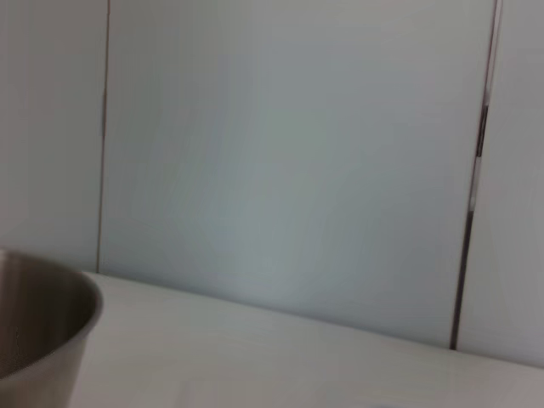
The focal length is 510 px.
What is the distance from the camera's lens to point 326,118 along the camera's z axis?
1.624ft

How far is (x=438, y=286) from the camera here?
47.1 cm

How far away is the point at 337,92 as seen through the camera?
488 millimetres

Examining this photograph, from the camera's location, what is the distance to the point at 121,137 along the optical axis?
59.1cm

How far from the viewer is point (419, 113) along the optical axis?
461 millimetres

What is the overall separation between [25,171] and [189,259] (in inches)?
9.57

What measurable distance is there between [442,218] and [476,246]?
1.48 inches

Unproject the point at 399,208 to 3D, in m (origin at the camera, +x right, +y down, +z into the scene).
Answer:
(0.112, 0.003, 0.477)

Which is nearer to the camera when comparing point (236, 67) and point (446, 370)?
point (446, 370)

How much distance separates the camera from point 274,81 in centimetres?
51.3

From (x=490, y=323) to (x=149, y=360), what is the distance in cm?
29.2

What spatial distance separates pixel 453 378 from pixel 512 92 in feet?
0.784

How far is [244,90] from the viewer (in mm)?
528

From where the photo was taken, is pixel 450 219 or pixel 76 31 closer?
pixel 450 219

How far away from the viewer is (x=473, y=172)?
0.448 meters

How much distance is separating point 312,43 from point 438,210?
19.6cm

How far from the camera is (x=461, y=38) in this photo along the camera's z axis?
17.31 inches

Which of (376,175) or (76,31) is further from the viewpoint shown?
(76,31)

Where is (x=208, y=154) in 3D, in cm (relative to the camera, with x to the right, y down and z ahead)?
(-7.4, -5.5, 55.1)

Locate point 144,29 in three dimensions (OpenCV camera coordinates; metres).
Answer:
(-0.146, -0.192, 0.567)

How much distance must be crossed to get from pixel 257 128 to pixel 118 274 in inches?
9.75
